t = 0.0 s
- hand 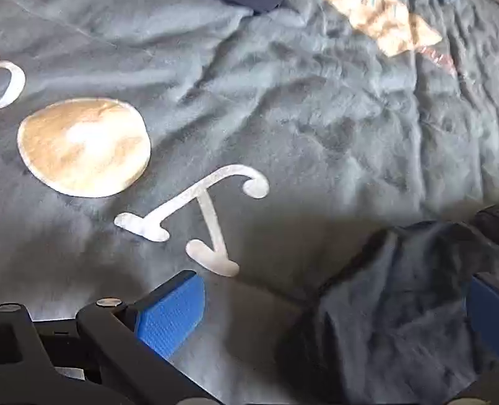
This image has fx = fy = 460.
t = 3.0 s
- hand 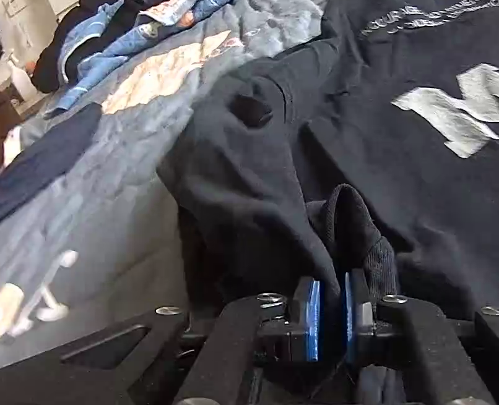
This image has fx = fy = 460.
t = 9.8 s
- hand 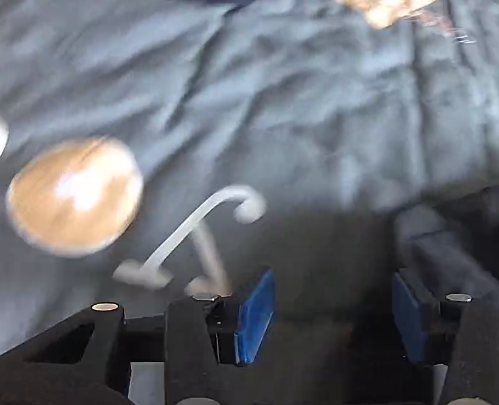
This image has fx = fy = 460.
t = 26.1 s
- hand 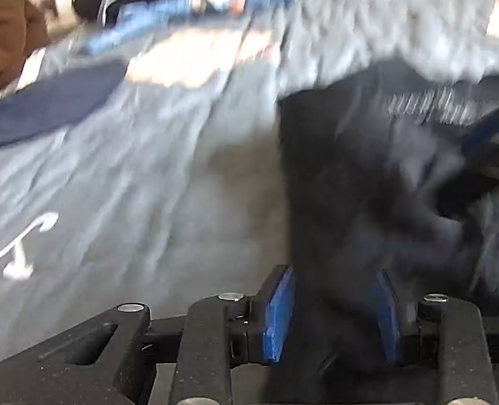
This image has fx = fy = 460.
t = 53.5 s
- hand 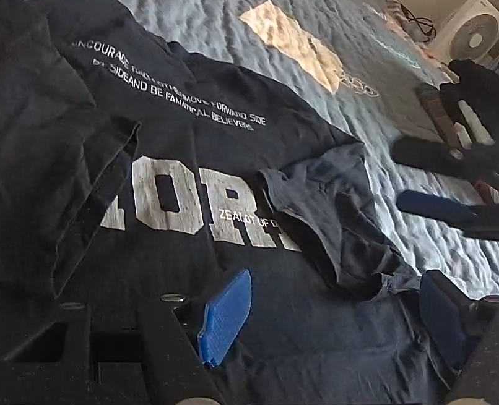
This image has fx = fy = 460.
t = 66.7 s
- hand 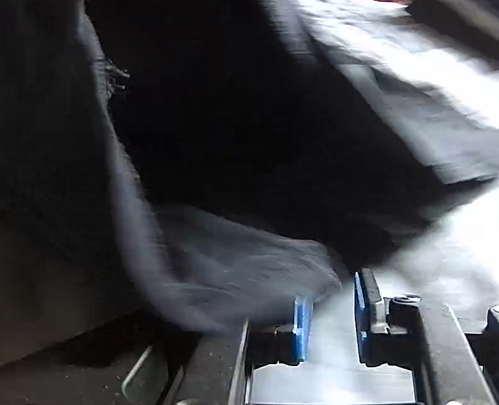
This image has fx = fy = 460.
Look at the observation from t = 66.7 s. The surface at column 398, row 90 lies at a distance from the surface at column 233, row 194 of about 28.2 centimeters.
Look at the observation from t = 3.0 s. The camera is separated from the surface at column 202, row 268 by 24.2 centimeters.
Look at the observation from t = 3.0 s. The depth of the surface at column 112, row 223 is 33.7 centimeters.
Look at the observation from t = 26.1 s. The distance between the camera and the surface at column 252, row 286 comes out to 25.1 centimeters.
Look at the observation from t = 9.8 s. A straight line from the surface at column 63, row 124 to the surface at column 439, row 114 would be 26.6 centimeters long.
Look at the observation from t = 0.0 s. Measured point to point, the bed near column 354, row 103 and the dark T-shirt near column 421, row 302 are 17.6 centimeters apart.
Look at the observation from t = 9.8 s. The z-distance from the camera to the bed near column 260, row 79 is 28.3 centimeters.
